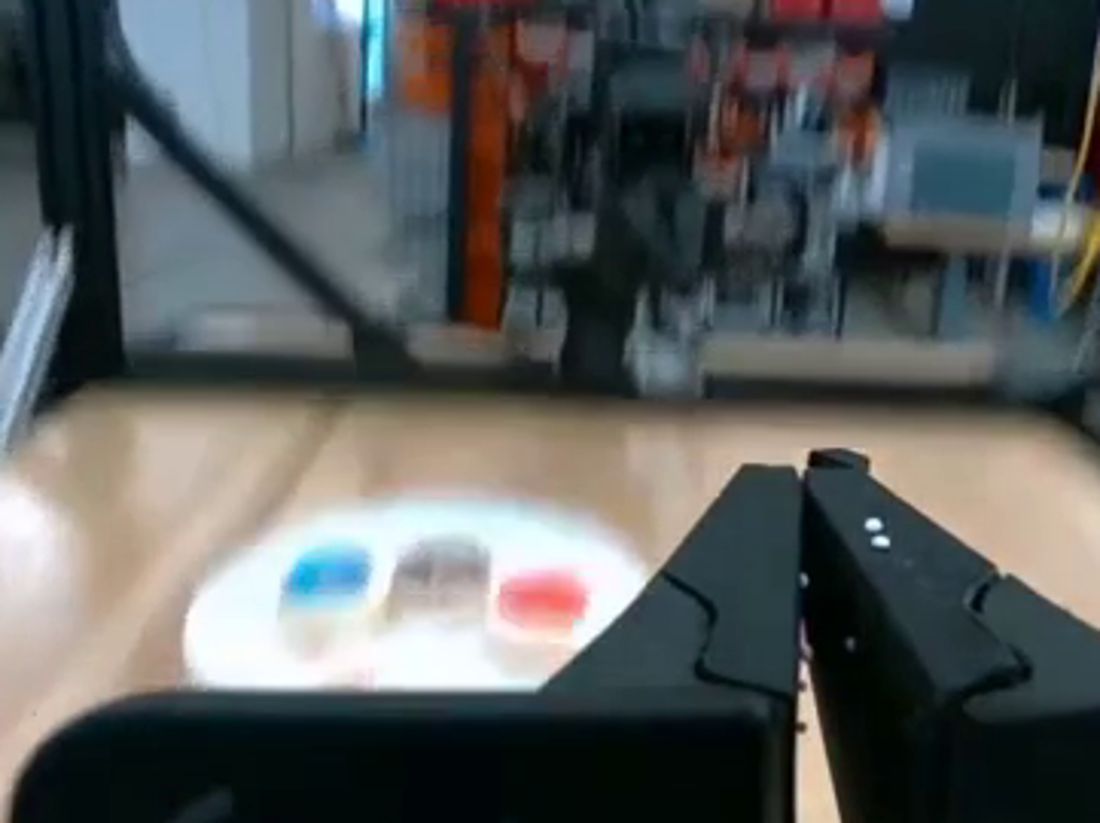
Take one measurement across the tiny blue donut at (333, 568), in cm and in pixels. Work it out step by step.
Real size ≈ 3.5 cm
Edges: (290, 573), (370, 573)
Size in pixels = 370 − 290 = 80 px
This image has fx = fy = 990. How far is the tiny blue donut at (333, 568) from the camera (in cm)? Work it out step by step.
Depth = focal length × real size ÷ size in pixels = 990 × 3.5 ÷ 80 = 43.3 cm
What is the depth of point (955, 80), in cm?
375.4
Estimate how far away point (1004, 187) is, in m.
2.142
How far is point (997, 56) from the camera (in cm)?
375.4
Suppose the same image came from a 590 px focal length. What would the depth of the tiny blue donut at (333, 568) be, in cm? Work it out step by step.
Depth = focal length × real size ÷ size in pixels = 590 × 3.5 ÷ 80 = 25.8 cm
